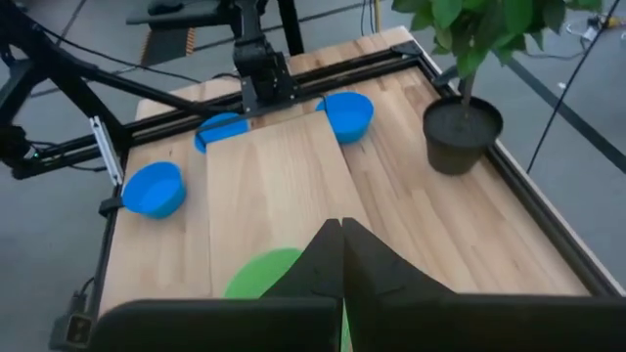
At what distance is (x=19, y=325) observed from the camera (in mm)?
1436

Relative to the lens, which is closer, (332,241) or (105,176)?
(332,241)

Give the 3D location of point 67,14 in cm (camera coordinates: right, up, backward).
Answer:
(-265.8, 179.5, -343.7)

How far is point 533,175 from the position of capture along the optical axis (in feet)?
4.780

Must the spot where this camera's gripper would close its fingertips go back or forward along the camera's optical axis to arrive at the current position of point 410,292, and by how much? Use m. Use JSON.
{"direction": "back", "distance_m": 0.050}

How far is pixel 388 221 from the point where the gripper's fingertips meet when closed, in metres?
0.442

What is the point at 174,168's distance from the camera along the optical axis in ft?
2.073

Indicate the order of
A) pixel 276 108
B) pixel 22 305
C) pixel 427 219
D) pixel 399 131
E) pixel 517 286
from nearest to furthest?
pixel 517 286 → pixel 427 219 → pixel 399 131 → pixel 276 108 → pixel 22 305

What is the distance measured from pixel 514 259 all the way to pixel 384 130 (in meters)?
0.323

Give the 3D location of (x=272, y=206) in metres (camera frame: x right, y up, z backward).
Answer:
(-0.048, -0.038, -0.412)

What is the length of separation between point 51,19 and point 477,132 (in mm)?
4581

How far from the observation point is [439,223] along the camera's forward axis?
514 mm

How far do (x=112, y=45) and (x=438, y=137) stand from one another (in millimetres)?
3284

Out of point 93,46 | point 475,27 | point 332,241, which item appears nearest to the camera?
point 332,241

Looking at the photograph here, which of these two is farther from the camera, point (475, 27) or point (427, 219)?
point (427, 219)

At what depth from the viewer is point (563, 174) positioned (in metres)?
1.431

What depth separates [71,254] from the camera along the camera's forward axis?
5.304 ft

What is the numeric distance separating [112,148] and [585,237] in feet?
5.478

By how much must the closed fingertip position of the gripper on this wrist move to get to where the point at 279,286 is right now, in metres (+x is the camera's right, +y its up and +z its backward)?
(-0.017, -0.003, 0.047)

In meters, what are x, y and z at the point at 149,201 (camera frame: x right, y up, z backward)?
(-0.323, -0.048, -0.634)

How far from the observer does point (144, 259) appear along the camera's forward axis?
56.7cm

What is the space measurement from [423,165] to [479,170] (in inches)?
3.79

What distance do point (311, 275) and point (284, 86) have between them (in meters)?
0.710

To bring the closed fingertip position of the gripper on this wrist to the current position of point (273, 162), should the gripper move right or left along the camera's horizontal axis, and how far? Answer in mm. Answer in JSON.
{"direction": "left", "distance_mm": 63}

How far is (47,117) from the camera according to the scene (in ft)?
7.814

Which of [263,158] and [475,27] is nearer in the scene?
[475,27]

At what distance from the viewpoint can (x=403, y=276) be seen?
2.61 inches
